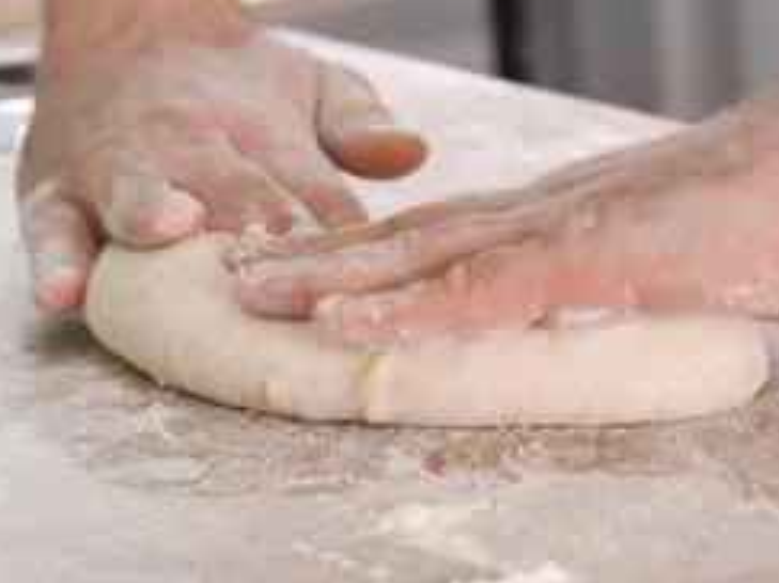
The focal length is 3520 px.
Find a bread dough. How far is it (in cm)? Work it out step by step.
Pixel: (415, 382)
Opposite edges: (88, 318), (754, 389)
Apparent size = √((754 - 88)² + (389 - 318)²) = 670 px
Actual size ≈ 17.8 cm
Distance from the camera = focal length · actual size / apparent size = 3520 · 17.8 / 670 = 93.5 cm
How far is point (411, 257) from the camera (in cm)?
95.4
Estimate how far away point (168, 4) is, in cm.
116.5
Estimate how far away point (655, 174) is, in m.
0.944
